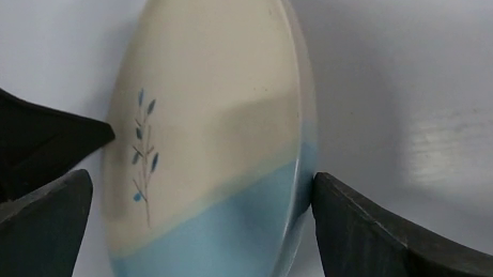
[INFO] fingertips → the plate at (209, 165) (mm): 61
